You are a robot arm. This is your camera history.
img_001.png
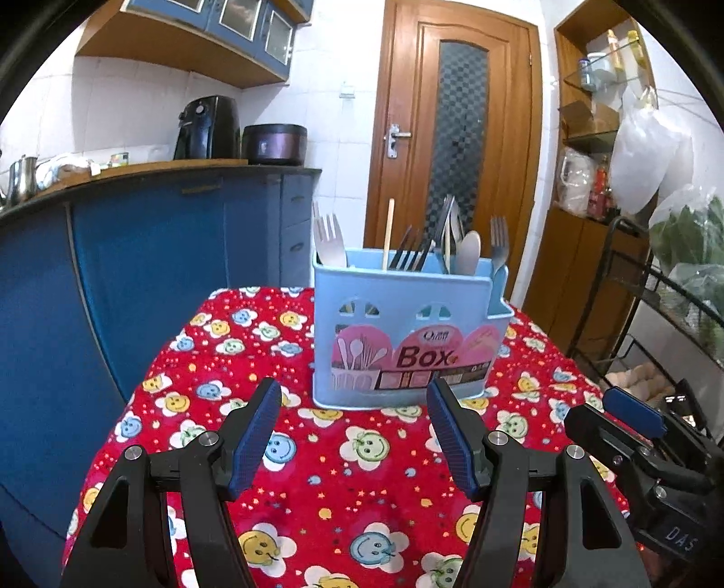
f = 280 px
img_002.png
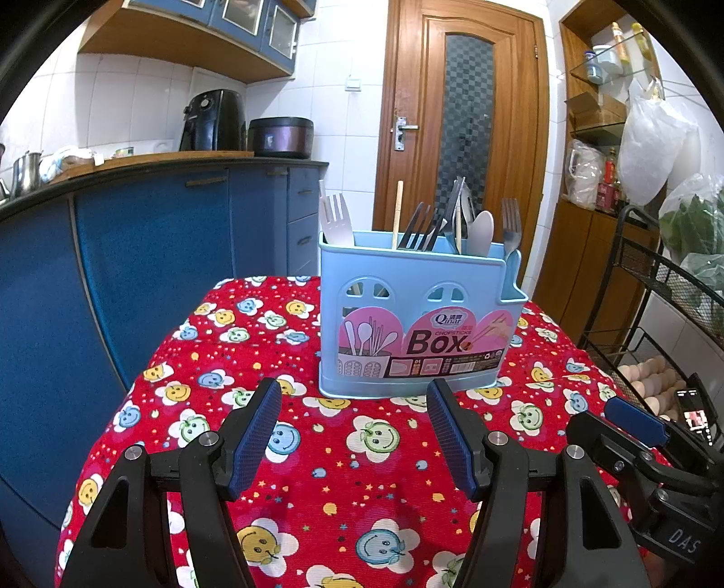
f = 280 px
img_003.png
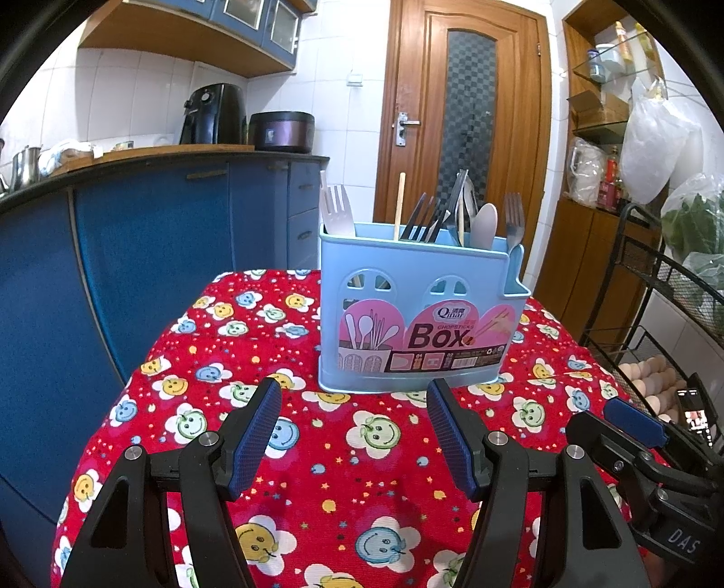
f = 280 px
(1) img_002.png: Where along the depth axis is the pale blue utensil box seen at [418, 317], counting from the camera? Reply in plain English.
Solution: The photo places the pale blue utensil box seen at [418, 317] at a depth of 21.0 centimetres.
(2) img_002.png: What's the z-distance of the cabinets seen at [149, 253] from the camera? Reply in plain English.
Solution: The scene depth at the cabinets seen at [149, 253] is 45.3 centimetres.
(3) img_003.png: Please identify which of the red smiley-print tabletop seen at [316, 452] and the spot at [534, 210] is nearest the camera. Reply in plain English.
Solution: When the red smiley-print tabletop seen at [316, 452] and the spot at [534, 210] are compared by distance to the camera, the closer is the red smiley-print tabletop seen at [316, 452].
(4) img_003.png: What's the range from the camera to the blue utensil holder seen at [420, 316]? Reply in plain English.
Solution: The blue utensil holder seen at [420, 316] has a depth from the camera of 20.6 centimetres.
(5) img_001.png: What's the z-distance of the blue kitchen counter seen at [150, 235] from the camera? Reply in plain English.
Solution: The scene depth at the blue kitchen counter seen at [150, 235] is 45.2 centimetres.
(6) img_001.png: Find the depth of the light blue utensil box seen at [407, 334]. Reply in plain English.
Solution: The light blue utensil box seen at [407, 334] is at a depth of 22.0 centimetres.
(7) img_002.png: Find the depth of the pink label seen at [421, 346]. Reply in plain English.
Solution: The estimated depth of the pink label seen at [421, 346] from the camera is 22.4 centimetres.
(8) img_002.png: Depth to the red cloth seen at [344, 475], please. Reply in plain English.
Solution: The distance between the camera and the red cloth seen at [344, 475] comes out to 16.9 centimetres.
